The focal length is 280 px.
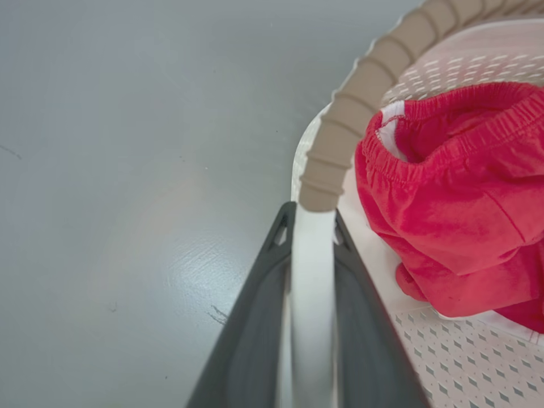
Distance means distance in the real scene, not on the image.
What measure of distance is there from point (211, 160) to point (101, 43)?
10.0cm

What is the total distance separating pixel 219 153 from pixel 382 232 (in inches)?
5.04

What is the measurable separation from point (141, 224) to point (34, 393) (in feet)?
0.616

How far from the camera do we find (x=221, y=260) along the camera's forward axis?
23.1 cm

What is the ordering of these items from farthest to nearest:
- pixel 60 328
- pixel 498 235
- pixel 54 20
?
pixel 60 328, pixel 54 20, pixel 498 235

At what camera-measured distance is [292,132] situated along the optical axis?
8.22 inches

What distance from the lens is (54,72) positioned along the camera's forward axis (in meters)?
0.181

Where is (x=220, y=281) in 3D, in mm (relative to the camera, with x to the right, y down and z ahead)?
(-42, 64, 236)

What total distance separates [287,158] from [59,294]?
0.203 m

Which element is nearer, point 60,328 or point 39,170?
point 39,170

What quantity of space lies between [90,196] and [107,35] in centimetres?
10.8

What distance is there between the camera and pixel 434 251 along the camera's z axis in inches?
6.20

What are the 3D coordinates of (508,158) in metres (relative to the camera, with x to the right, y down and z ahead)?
(0.122, -0.023, 0.130)

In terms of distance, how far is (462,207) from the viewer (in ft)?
0.478

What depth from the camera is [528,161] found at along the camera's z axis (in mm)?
125

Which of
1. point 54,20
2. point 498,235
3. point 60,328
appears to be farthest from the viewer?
point 60,328

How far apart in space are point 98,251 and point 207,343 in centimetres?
11.7

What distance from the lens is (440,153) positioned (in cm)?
14.6

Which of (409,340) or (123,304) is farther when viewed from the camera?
(123,304)

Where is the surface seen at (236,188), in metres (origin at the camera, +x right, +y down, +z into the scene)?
(-0.027, -0.012, 0.216)

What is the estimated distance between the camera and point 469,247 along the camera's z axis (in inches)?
5.74

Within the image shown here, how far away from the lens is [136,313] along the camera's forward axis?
0.772 feet
